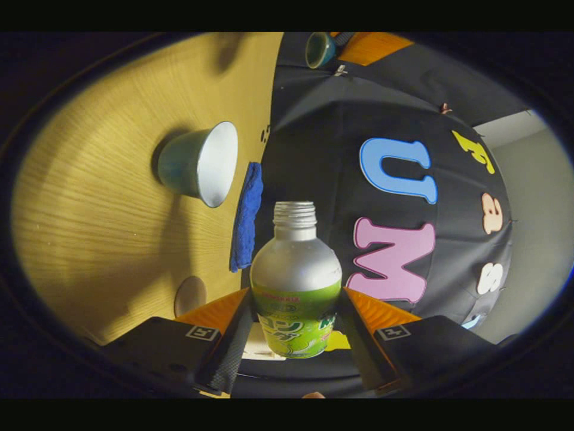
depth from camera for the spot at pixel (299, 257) 109 mm.
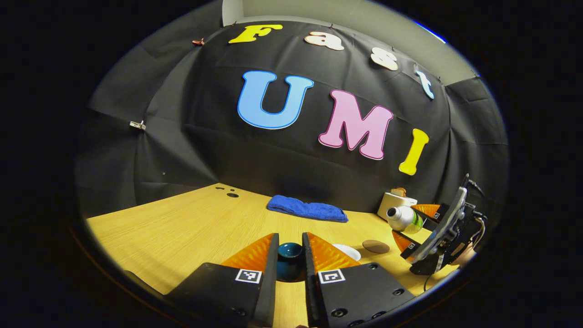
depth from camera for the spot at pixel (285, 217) 530 mm.
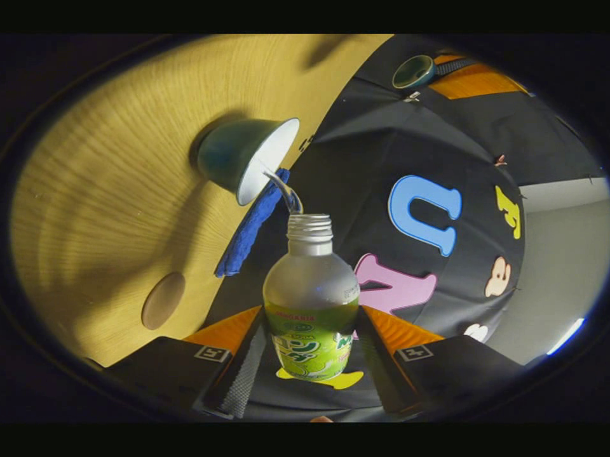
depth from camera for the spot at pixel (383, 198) 612 mm.
